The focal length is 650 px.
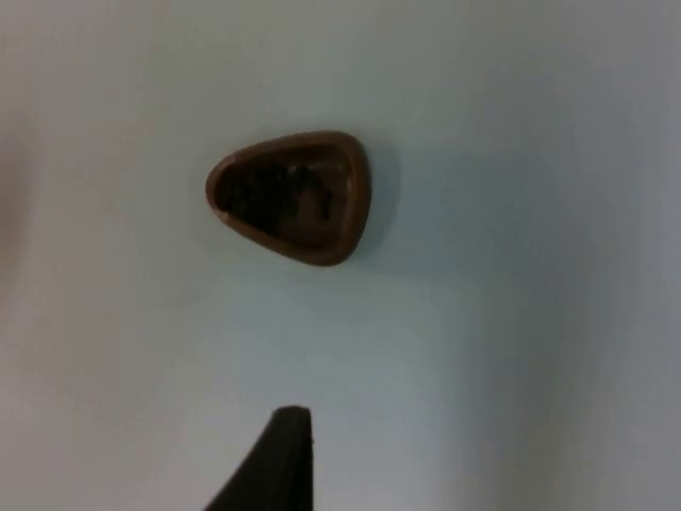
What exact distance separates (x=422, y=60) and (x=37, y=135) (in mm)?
241

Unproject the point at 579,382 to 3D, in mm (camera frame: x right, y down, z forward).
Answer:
(129, 59, 352)

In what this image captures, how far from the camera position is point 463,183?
14.58 inches

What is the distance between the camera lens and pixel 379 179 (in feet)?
1.236

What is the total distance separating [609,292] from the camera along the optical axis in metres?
0.355

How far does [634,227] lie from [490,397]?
12.2cm

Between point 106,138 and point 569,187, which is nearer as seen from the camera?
point 569,187

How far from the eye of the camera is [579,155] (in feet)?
1.193

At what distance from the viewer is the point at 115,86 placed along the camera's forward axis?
404 millimetres

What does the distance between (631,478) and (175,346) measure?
261 millimetres

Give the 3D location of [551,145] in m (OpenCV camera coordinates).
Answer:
(0.119, -0.072, 0.366)

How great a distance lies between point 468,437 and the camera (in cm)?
35.7

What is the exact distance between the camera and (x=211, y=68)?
397 millimetres

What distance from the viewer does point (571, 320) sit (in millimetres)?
356

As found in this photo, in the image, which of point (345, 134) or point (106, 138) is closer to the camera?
point (345, 134)

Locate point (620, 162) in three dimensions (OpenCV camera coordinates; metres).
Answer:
(0.155, -0.062, 0.360)

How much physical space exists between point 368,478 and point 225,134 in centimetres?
21.7

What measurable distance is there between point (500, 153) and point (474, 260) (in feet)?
0.205

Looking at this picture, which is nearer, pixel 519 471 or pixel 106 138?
pixel 519 471

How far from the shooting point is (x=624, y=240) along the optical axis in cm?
35.6

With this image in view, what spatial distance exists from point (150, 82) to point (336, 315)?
0.604 ft
